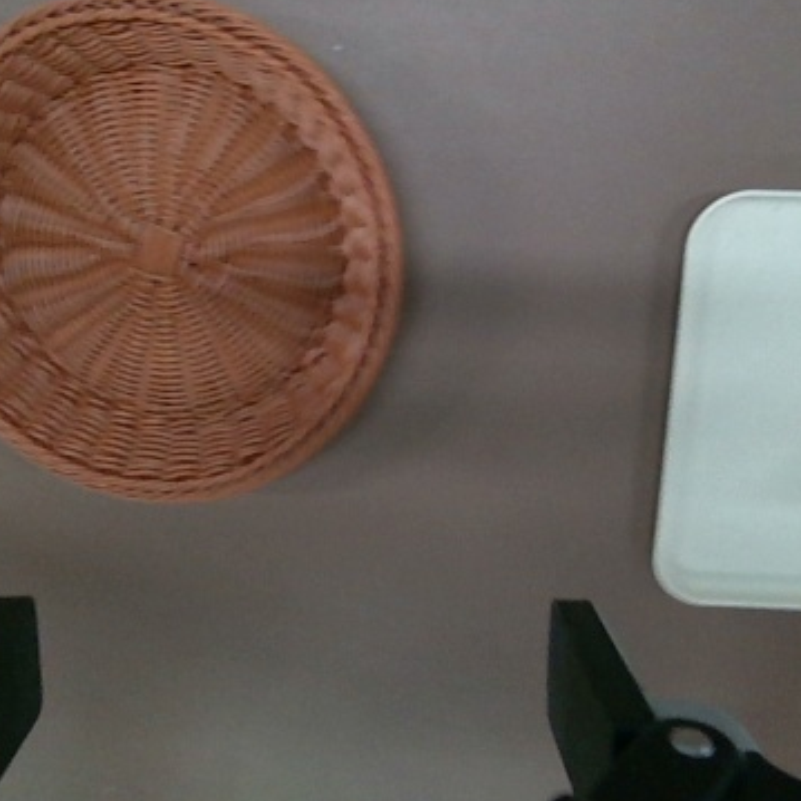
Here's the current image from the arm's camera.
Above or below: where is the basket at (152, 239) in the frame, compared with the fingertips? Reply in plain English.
The basket at (152, 239) appears above the fingertips in the frame.
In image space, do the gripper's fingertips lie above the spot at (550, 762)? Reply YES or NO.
YES.
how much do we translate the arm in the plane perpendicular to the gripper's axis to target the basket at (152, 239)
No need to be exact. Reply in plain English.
Move the gripper 11 centimetres to the left and 5 centimetres up.
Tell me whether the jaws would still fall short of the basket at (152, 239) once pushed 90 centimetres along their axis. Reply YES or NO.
NO
